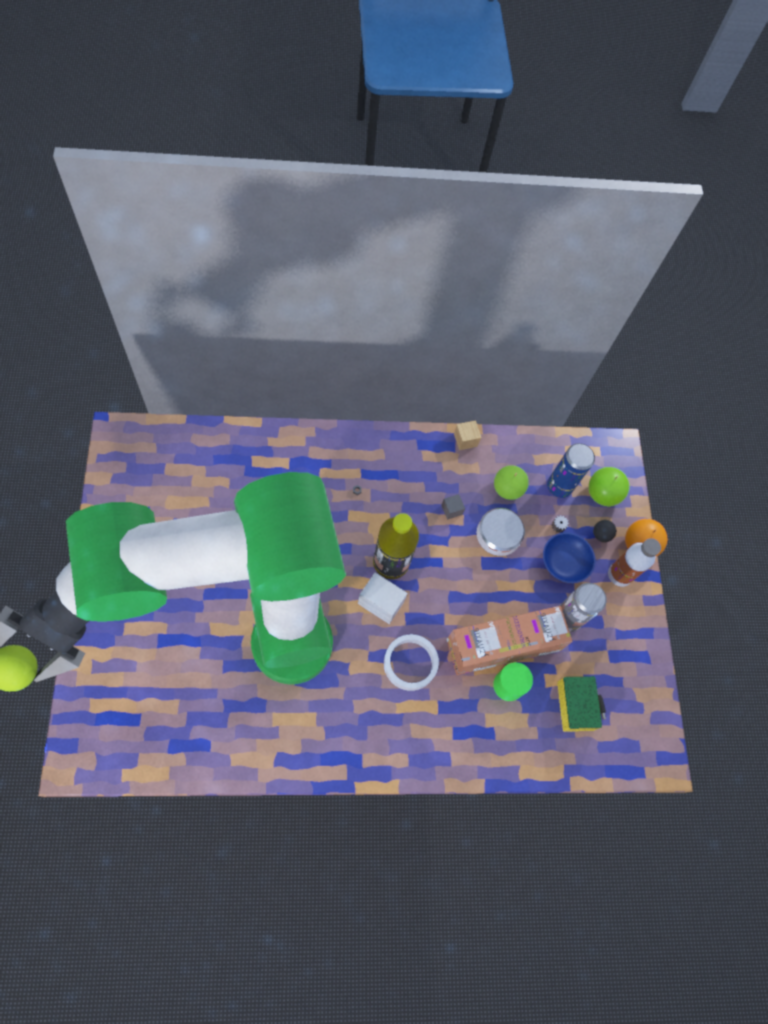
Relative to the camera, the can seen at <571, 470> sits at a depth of 1.44 m.
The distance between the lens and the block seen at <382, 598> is 1.37 m.
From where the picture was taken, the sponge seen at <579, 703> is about 1.35 m away.
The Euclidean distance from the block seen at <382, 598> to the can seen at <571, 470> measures 0.41 m.
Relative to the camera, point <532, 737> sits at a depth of 1.36 m.
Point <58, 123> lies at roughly 2.76 m from the camera.
